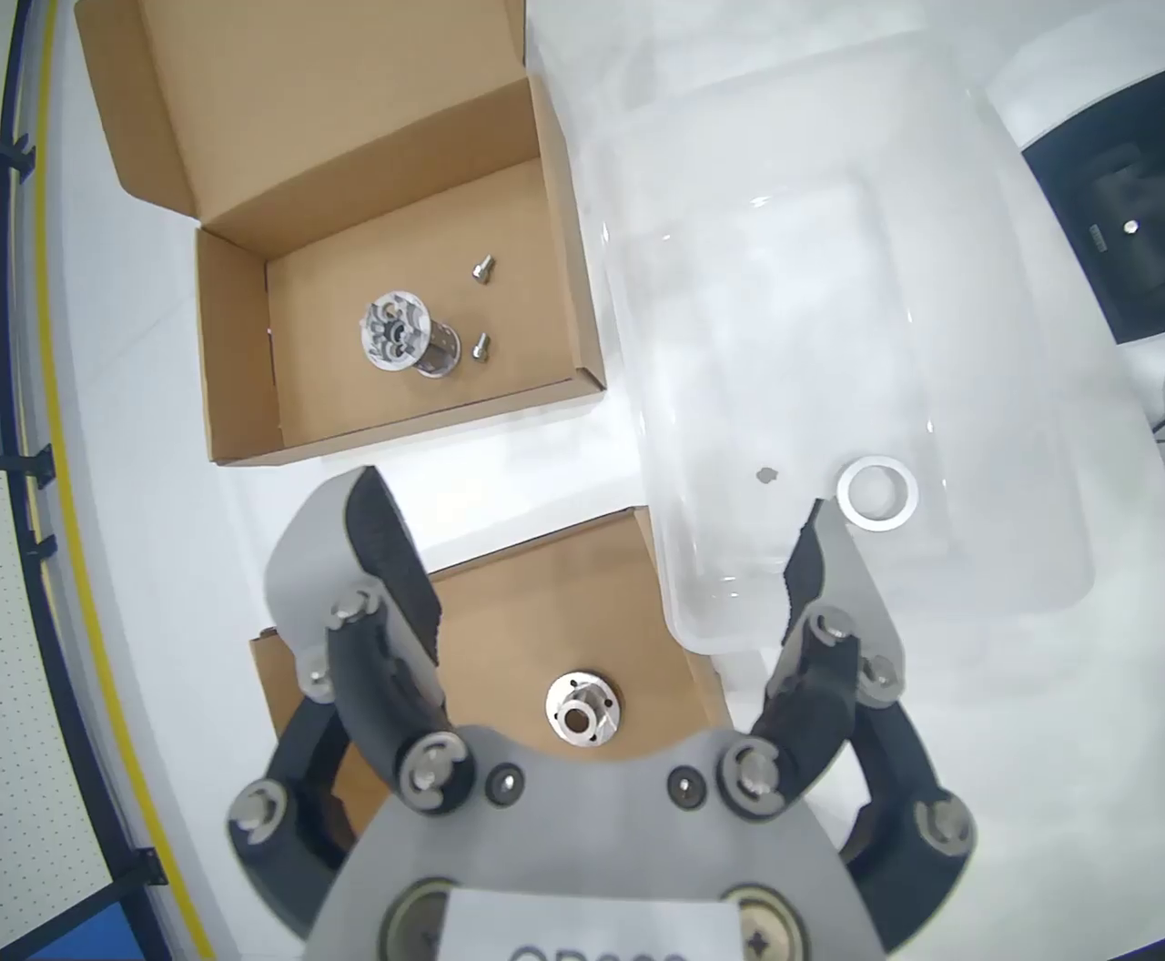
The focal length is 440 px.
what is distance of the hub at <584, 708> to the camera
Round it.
12 in
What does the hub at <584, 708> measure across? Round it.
2 in
